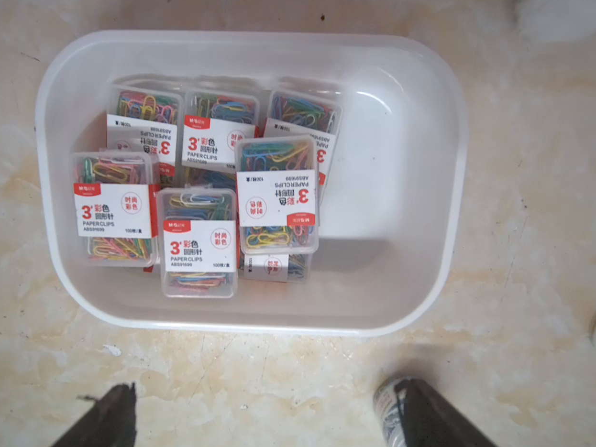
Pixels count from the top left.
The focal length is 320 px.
If a tag for the gripper must sit beside it facing away from the paper clips, should it go on the gripper's left or right side?
Answer: Right.
Judged from the camera's view, is the sentence 'the paper clips is not on the gripper's right' true or false?
Answer: True.
